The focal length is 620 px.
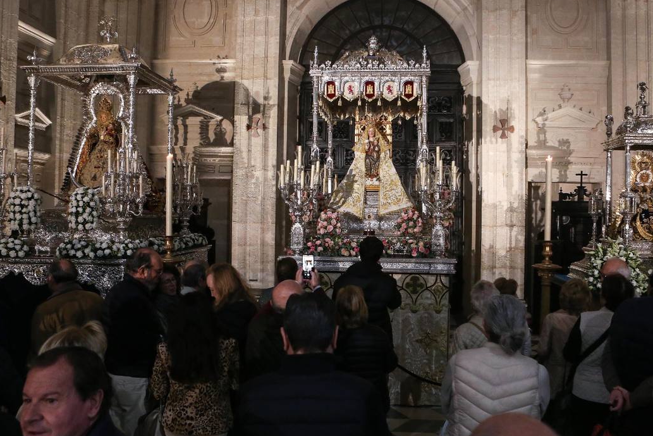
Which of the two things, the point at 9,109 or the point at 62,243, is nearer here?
the point at 62,243

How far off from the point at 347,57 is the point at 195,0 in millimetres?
4782

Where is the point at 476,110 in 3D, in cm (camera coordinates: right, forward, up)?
(304, 1232, 217)

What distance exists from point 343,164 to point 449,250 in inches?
180

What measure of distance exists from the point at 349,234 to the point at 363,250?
4152mm

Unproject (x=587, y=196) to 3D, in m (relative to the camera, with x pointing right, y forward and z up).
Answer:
(4.78, 11.11, 0.39)

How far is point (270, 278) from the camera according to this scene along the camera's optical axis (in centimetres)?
1215

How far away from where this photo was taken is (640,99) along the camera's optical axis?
29.5ft

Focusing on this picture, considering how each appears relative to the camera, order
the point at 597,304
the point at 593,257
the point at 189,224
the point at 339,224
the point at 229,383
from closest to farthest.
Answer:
the point at 229,383, the point at 597,304, the point at 593,257, the point at 339,224, the point at 189,224

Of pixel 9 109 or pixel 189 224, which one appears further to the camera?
pixel 189 224

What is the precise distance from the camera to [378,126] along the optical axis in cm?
1022

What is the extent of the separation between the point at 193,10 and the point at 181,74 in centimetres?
139

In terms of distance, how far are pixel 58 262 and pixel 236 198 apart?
757 cm

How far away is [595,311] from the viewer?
4.19m

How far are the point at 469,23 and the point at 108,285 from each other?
8.56m

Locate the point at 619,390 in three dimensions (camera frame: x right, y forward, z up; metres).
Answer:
(1.50, 3.13, -0.88)

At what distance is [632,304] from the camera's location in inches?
135

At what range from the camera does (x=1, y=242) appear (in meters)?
8.22

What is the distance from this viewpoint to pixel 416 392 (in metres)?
7.05

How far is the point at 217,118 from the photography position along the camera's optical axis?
42.1ft

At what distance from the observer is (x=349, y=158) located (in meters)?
13.4

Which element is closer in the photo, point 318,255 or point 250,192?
point 318,255

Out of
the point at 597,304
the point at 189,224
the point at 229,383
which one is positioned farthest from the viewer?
the point at 189,224
